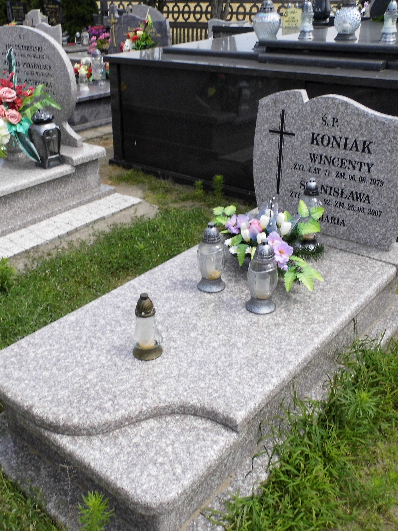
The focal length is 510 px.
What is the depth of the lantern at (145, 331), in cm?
183.6
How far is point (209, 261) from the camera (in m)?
2.183
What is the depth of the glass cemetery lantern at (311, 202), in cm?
243.3
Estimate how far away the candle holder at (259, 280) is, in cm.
209.4
